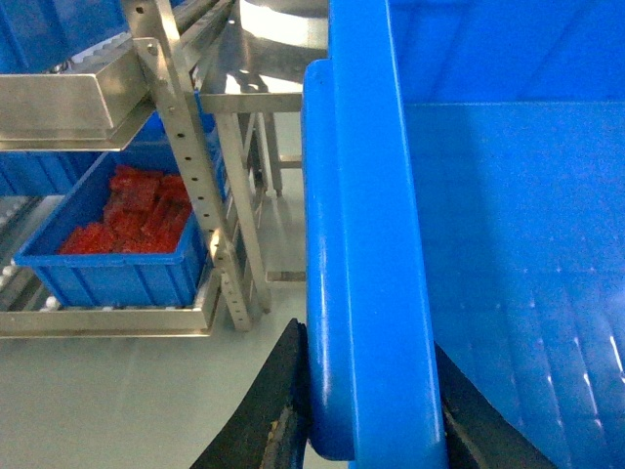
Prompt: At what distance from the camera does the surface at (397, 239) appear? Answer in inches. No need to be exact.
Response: approximately 3 in

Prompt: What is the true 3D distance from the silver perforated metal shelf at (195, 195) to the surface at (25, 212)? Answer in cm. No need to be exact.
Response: approximately 76 cm

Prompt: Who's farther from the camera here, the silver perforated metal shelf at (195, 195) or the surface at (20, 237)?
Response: the surface at (20, 237)

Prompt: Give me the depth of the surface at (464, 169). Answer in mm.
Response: approximately 270 mm

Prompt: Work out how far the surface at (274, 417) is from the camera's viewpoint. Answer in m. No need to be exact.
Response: approximately 0.07 m

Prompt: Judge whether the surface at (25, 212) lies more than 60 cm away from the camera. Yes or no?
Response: yes

